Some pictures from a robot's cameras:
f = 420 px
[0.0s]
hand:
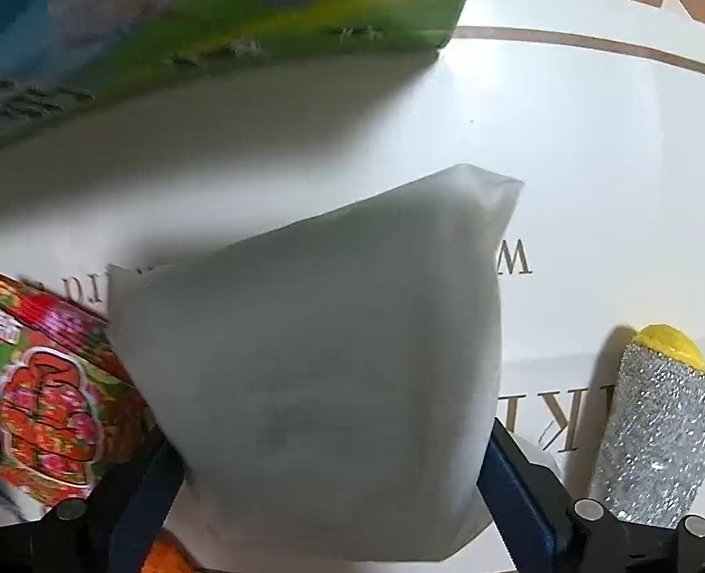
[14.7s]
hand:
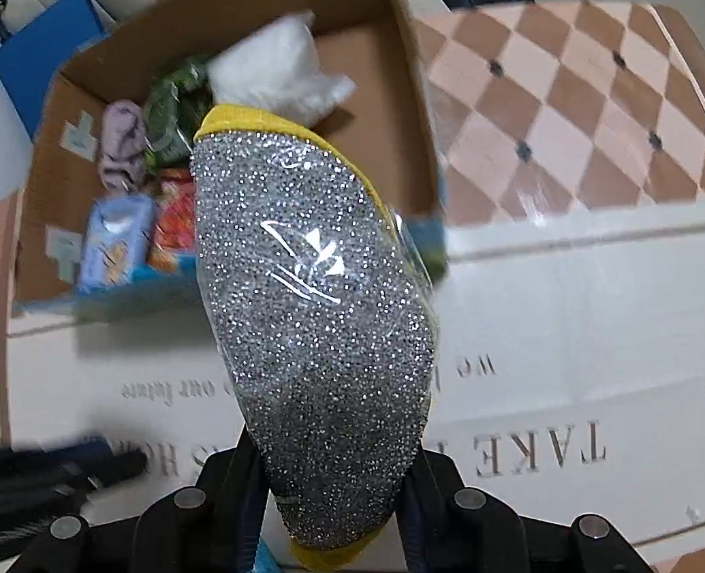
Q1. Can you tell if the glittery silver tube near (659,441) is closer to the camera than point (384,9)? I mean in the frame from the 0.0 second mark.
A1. no

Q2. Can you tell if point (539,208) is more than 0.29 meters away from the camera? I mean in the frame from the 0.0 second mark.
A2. no

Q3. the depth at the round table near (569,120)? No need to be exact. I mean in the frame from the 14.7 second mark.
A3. ~0.28 meters

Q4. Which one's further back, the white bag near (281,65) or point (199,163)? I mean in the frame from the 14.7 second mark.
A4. the white bag near (281,65)

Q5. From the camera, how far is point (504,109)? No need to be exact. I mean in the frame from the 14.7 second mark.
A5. ~0.30 meters

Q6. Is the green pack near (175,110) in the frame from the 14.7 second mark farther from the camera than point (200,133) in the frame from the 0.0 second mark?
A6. yes

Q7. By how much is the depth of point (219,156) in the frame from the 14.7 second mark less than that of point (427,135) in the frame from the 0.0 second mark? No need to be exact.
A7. 0.03 meters

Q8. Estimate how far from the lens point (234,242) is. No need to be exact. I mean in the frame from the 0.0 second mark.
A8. ~0.13 meters

